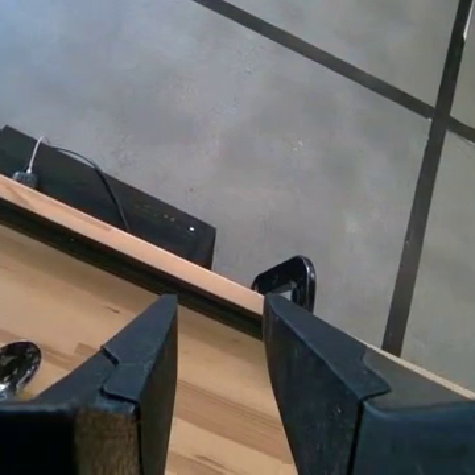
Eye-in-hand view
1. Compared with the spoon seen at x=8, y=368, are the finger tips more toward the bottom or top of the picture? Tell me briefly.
The finger tips are closer to the top edge than the spoon seen at x=8, y=368.
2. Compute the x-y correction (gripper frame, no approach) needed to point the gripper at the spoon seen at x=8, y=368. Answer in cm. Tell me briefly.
It's 16.5cm left and 18.2cm down.
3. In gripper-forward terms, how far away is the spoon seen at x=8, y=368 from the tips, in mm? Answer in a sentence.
Measured along the approach axis, the fingertips are short of the spoon seen at x=8, y=368 by 213mm.
